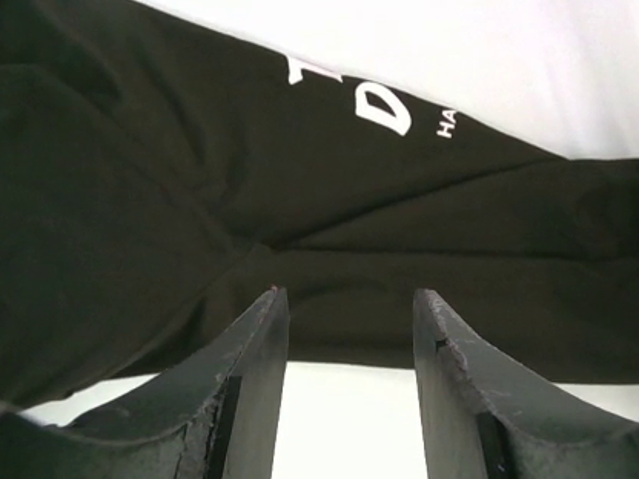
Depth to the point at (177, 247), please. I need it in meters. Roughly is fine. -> approximately 0.37 m
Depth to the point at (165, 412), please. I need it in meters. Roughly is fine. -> approximately 0.08 m
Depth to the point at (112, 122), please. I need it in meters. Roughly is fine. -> approximately 0.37 m
